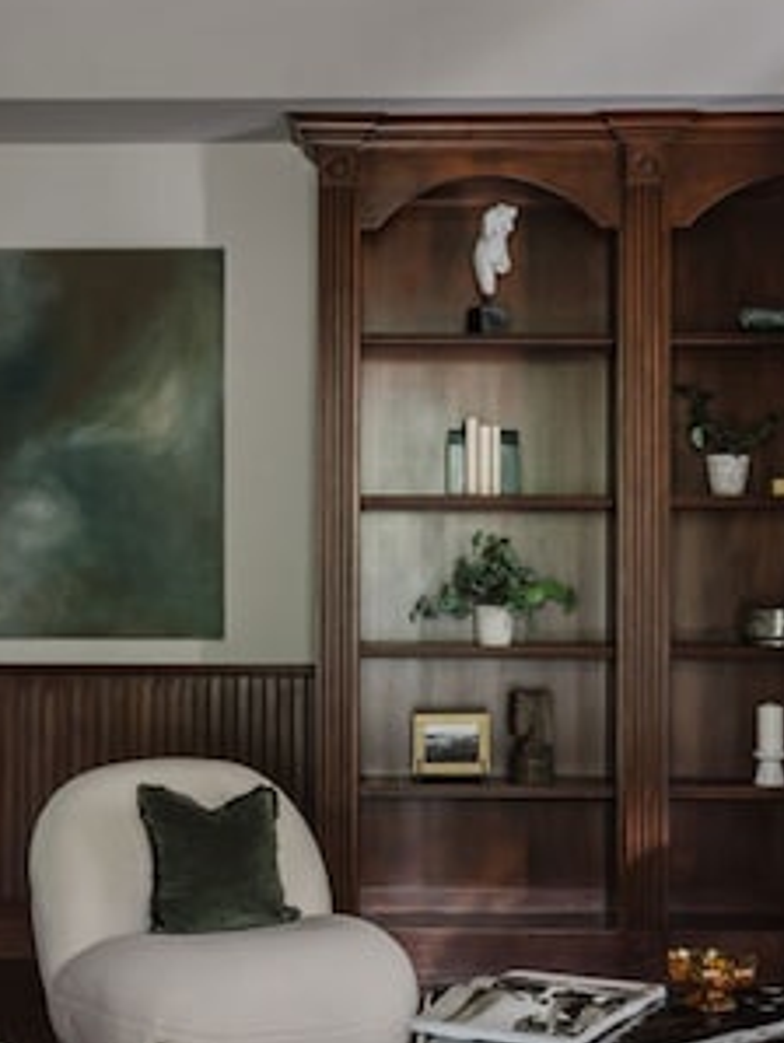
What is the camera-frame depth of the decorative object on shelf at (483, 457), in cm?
605.1
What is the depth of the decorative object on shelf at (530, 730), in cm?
606.6
